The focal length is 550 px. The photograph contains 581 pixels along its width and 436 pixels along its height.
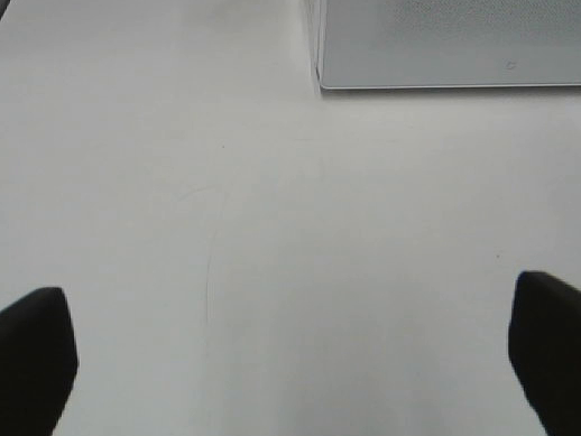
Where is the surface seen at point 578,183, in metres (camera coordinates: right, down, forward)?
(0.241, -0.029, 0.466)

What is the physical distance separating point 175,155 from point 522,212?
29.6 cm

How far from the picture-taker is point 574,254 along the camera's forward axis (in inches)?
16.61

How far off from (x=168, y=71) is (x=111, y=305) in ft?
0.890

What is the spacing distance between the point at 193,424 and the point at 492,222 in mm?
269

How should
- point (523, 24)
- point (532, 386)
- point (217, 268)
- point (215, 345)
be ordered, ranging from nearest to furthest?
1. point (532, 386)
2. point (215, 345)
3. point (217, 268)
4. point (523, 24)

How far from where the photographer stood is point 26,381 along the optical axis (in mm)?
103

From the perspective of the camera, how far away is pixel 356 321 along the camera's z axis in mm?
389

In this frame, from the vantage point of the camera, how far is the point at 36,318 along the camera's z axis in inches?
4.17

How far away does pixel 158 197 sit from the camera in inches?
18.02

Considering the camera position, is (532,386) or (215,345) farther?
(215,345)

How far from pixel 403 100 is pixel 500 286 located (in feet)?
0.696

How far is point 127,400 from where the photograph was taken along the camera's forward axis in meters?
0.353

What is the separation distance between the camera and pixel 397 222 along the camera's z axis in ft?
1.449

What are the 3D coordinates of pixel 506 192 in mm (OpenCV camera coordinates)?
(179, -22, 460)

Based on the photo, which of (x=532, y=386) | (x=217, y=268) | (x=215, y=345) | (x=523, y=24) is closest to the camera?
(x=532, y=386)

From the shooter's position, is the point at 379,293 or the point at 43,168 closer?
the point at 379,293

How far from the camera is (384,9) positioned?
463 mm

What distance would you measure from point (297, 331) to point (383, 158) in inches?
7.13

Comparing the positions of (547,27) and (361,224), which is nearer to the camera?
(361,224)

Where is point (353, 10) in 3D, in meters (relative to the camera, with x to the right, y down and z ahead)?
(0.053, -0.174, 0.458)

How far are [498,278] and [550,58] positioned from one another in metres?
0.229

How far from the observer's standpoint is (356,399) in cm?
35.6
